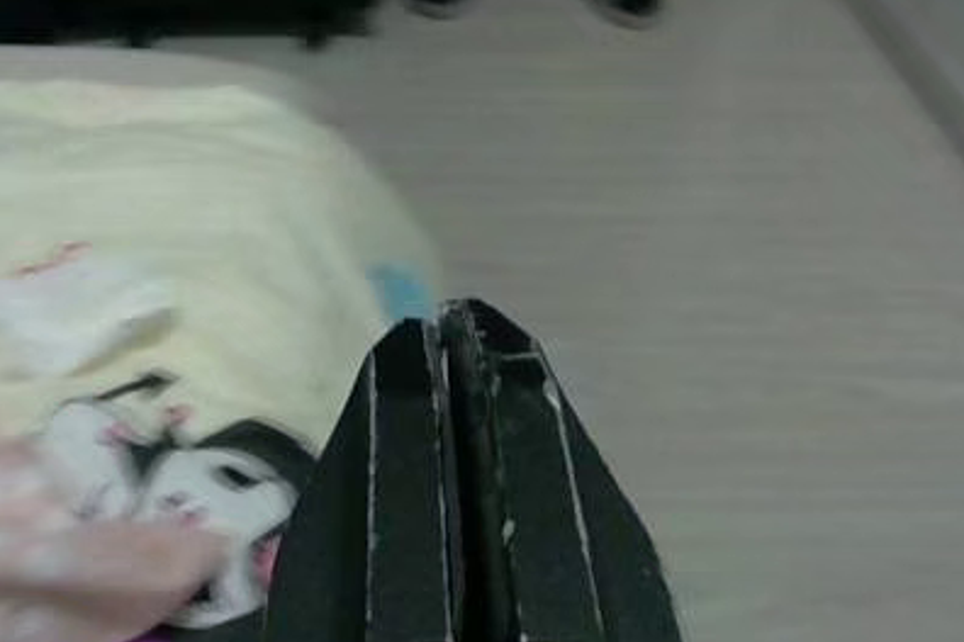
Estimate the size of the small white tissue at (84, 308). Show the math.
True size: about 9.3 cm
Edge pixels: (3, 336), (169, 281)
Apparent size = sqrt((169 - 3)^2 + (336 - 281)^2) = 175 px
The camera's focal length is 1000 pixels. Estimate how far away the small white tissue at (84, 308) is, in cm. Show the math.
Depth = focal length * true size / apparent size = 1000 * 9.3 / 175 = 53.1 cm
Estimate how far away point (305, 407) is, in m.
0.534
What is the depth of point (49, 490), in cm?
37.4
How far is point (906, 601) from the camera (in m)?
0.879
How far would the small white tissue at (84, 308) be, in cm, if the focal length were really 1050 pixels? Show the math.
Depth = focal length * true size / apparent size = 1050 * 9.3 / 175 = 55.8 cm
